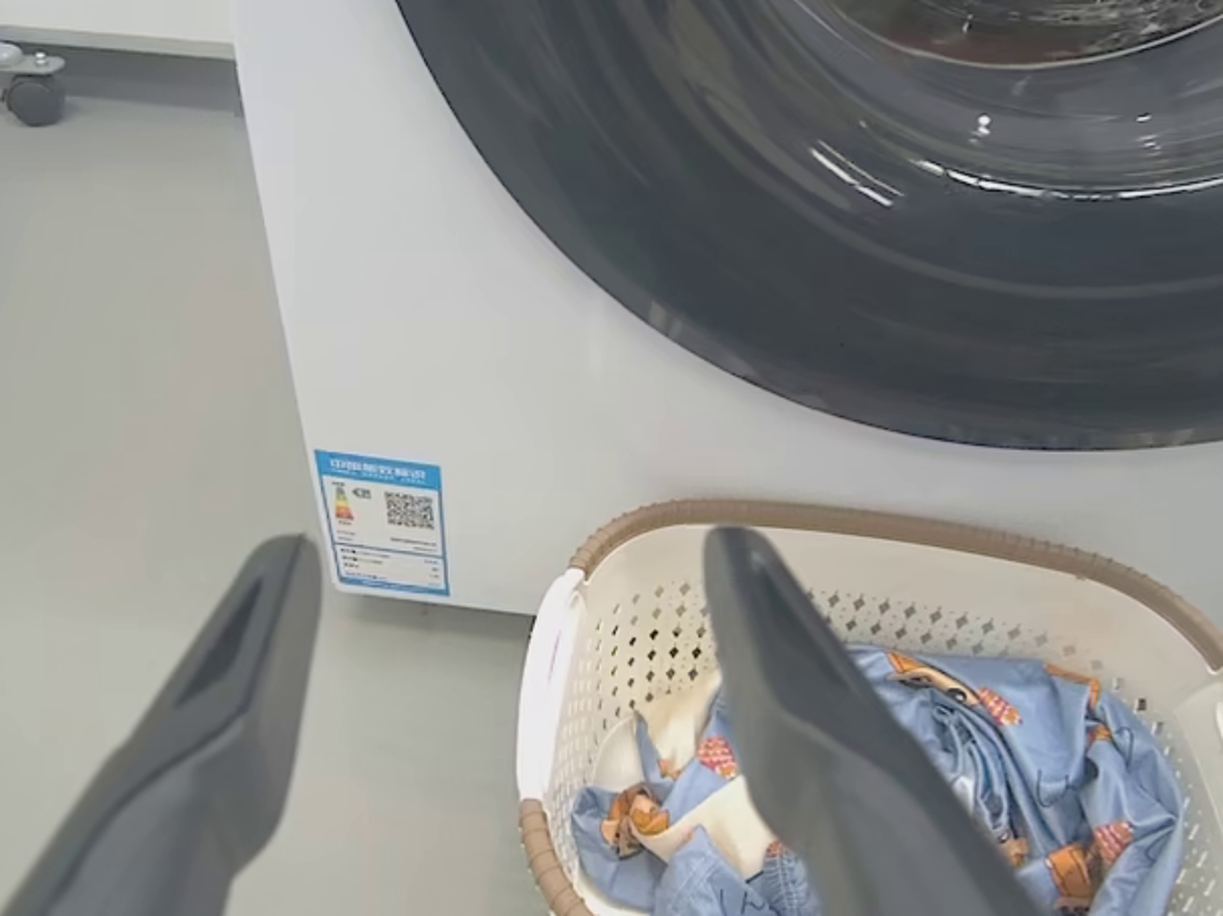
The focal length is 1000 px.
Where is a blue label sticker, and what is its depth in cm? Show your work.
Pixel: (380, 493)
Edge pixels: (327, 523), (442, 523)
Apparent size = 442 − 327 = 115 px
True size ≈ 6.1 cm
Depth = focal length × true size / apparent size = 1000 × 6.1 / 115 = 53.0 cm
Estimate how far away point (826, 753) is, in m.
0.075
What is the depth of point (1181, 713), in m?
0.389
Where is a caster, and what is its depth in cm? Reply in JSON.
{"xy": [31, 95], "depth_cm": 95.7}
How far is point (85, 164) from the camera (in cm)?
94.6
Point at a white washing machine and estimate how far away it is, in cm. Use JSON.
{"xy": [1008, 105], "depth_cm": 33.5}
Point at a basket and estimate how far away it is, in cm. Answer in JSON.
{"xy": [919, 584], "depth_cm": 44.6}
